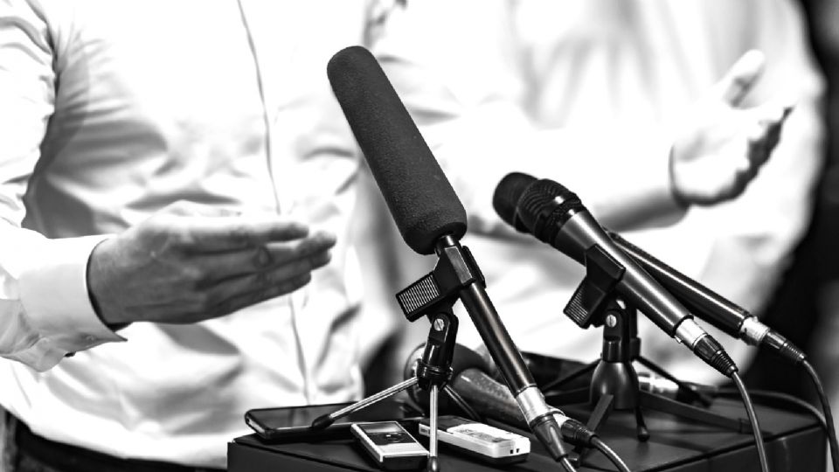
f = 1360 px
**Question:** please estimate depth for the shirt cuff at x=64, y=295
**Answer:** 1.20 m

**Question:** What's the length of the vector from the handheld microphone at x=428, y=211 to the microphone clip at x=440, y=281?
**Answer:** 0.06 m

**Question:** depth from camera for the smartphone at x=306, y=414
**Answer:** 1.20 m

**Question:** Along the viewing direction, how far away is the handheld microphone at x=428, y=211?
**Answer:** 1.08 m

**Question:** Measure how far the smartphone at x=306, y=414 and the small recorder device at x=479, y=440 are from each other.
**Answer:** 0.19 m

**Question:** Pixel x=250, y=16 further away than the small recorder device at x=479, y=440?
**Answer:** yes

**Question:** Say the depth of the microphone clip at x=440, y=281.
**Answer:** 1.06 m

